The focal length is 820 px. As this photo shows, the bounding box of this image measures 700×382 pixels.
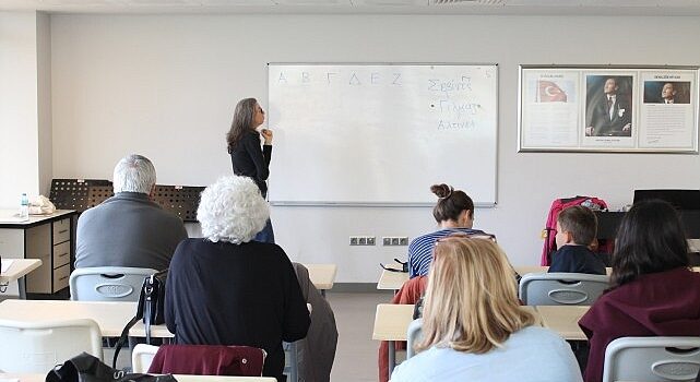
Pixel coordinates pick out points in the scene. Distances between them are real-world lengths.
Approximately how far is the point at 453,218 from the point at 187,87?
378cm

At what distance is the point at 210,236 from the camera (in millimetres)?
2883

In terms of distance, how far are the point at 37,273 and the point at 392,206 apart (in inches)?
117

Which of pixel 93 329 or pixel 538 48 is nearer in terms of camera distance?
pixel 93 329

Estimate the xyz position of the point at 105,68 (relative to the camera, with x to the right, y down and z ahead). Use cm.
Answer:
(-213, -107, 716)

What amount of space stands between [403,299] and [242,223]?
927mm

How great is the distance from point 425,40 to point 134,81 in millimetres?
2527

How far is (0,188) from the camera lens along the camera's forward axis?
7.08 metres

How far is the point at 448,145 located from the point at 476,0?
1.35 metres

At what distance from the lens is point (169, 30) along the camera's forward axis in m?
7.08

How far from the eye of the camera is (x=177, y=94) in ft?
23.4

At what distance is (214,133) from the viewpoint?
7125 mm

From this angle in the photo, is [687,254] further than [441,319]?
Yes

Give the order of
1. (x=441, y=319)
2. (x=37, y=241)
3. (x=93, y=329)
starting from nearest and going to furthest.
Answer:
1. (x=441, y=319)
2. (x=93, y=329)
3. (x=37, y=241)

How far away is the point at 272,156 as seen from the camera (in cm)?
706

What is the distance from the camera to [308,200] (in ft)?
23.2

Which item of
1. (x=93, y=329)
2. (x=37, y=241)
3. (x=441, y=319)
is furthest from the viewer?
(x=37, y=241)

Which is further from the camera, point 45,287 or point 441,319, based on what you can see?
point 45,287

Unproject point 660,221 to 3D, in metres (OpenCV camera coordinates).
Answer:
(1.02, 0.10, 2.71)

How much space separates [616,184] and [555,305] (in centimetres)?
360

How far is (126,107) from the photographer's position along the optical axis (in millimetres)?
7172

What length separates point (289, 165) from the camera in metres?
7.05

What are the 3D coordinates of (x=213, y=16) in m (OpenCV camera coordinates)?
(-1.17, -1.49, 7.05)
